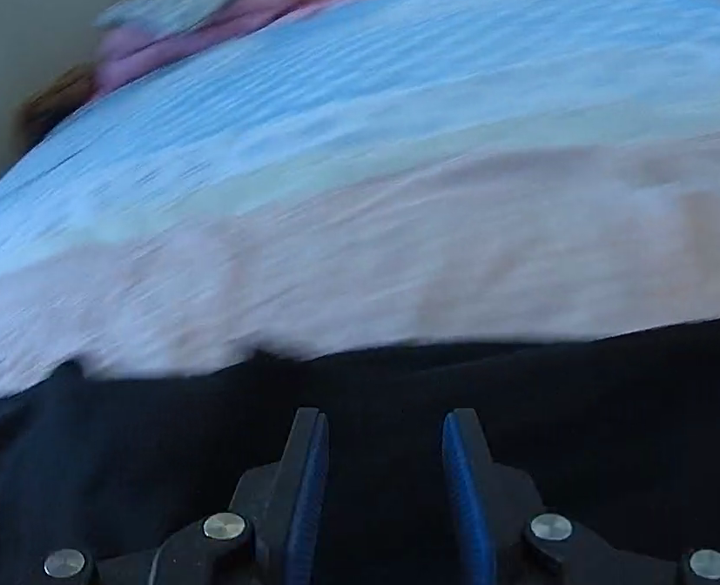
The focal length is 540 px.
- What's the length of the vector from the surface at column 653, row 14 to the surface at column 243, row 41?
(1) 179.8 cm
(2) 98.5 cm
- 2
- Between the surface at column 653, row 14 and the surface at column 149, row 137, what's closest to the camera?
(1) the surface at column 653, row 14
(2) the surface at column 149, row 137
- 1
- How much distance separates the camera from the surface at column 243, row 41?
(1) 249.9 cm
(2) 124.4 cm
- 2
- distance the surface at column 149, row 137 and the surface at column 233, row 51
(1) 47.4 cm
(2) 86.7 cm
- 1
